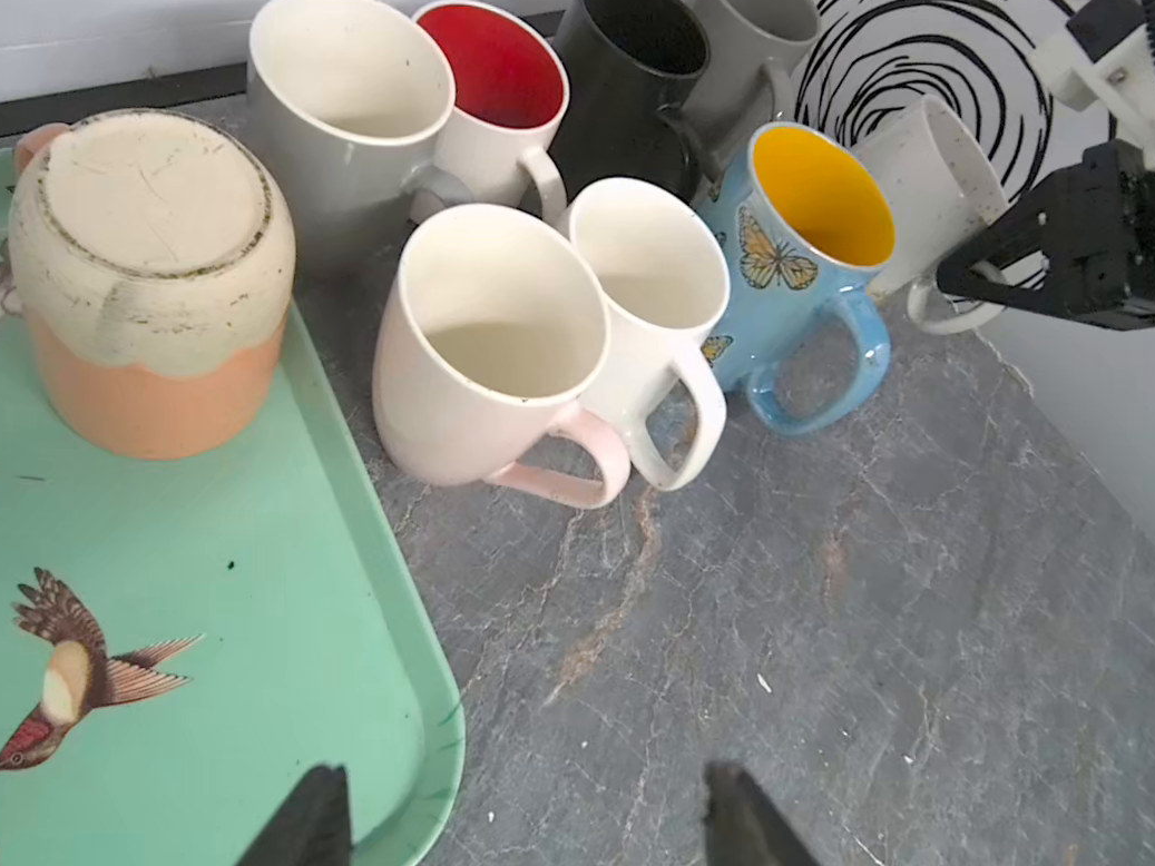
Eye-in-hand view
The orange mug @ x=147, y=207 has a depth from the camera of 237 mm.
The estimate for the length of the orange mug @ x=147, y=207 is 119 mm.
